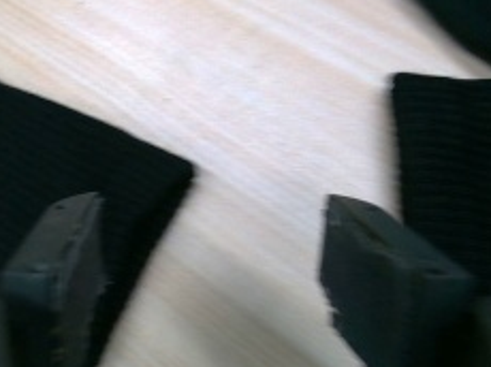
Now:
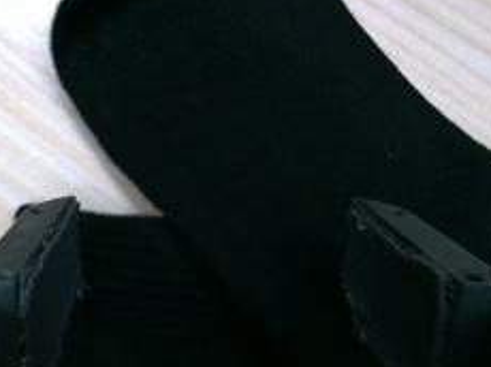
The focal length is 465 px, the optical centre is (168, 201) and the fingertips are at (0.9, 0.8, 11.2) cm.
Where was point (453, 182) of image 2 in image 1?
out of view
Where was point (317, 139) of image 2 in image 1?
out of view
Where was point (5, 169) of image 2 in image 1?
[361, 57]
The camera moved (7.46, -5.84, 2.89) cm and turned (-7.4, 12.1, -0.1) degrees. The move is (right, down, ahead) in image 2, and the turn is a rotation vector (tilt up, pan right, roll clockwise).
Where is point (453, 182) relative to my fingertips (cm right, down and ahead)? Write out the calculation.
Same point in image 1: out of view, so can't triangulate
Estimated depth ≈ 13.0 cm
Right of the camera = (x − centre x) × depth ÷ focal length = (453 − 168) × 13.0 ÷ 465 = 8.0 cm
Down from the camera = (y − centre y) × depth ÷ focal length = (182 − 201) × 13.0 ÷ 465 = -0.5 cm
From the fingertips = (right, down, depth) − fingertips = (8.0, -0.5, 13.0) − (0.9, 0.8, 11.2) = (7.1, -1.3, 1.8) cm
Between the fingers? no
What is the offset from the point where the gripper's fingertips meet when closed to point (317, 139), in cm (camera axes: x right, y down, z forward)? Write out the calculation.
Same point in image 1: out of view, so can't triangulate
Estimated depth ≈ 13.1 cm
Right of the camera = (x − centre x) × depth ÷ focal length = (317 − 168) × 13.1 ÷ 465 = 4.2 cm
Down from the camera = (y − centre y) × depth ÷ focal length = (139 − 201) × 13.1 ÷ 465 = -1.7 cm
From the fingertips = (right, down, depth) − fingertips = (4.2, -1.7, 13.1) − (0.9, 0.8, 11.2) = (3.3, -2.5, 1.9) cm
Between the fingers? no
